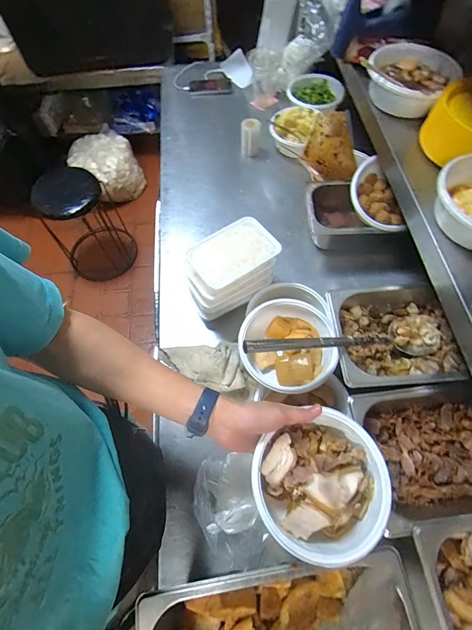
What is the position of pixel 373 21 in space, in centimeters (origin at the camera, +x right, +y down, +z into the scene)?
(30.0, -63.8, 69.7)

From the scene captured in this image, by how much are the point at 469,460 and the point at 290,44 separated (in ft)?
4.037

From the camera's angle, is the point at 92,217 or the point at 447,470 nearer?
the point at 447,470

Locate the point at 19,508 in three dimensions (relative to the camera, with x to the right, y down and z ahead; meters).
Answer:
(-0.169, 0.152, 0.248)

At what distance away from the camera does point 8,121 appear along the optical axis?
5.210 feet

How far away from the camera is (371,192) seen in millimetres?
741

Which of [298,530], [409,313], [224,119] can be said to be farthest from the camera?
[224,119]

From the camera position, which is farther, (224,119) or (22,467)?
(224,119)

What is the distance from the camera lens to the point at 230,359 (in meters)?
0.608

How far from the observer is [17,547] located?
0.239 meters

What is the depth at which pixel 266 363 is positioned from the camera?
1.944 feet

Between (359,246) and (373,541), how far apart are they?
58.2cm

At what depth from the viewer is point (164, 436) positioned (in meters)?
0.595

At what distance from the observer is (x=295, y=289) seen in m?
0.675

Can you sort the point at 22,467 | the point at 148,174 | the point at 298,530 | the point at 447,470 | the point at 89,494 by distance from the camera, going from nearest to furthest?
1. the point at 22,467
2. the point at 89,494
3. the point at 298,530
4. the point at 447,470
5. the point at 148,174

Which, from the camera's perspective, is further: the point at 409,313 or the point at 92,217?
the point at 92,217

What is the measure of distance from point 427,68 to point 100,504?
36.55 inches

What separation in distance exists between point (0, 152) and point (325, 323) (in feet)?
6.339

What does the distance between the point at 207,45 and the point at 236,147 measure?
170.3 cm

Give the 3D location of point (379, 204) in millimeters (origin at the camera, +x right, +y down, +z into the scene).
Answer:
(314, -239, 693)

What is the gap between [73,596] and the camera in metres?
0.294

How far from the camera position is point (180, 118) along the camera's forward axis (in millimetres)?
1084

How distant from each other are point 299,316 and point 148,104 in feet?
6.204
